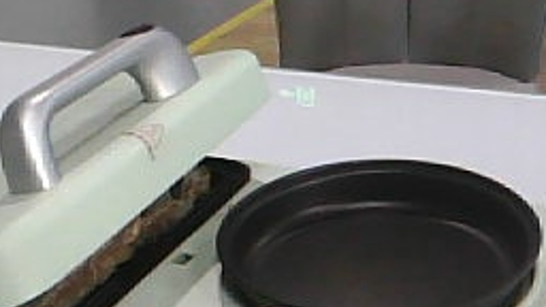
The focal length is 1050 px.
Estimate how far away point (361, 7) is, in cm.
181.1
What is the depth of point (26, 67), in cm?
103.1
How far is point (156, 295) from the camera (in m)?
0.519
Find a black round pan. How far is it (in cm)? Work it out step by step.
Position in the image: (399, 250)
Endpoints: (218, 253), (538, 253)
Span in pixels = 538 - 218 = 320 px
True span ~ 15.7 cm
Depth = focal length * true span / span in pixels = 1050 * 15.7 / 320 = 51.5 cm
